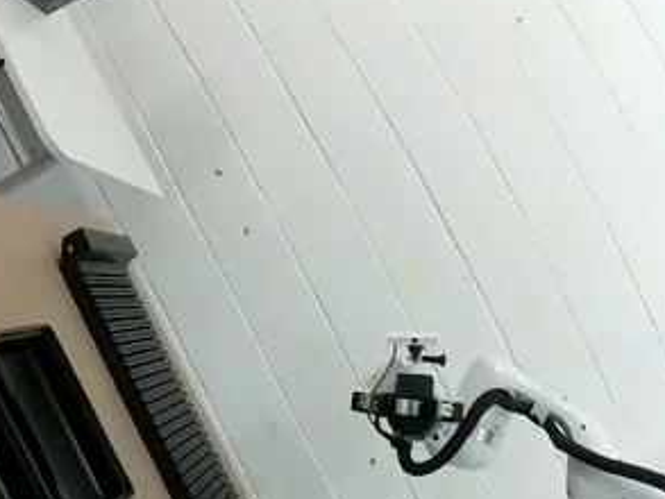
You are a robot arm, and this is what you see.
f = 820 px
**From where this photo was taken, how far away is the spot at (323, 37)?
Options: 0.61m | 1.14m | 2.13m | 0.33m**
2.13m

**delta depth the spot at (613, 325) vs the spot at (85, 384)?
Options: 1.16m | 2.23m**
1.16m

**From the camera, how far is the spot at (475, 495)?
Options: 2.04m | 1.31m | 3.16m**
2.04m

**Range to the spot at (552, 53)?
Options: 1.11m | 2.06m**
2.06m

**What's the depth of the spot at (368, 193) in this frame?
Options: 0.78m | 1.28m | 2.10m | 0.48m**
2.10m

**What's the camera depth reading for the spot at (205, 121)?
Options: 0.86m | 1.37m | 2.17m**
2.17m

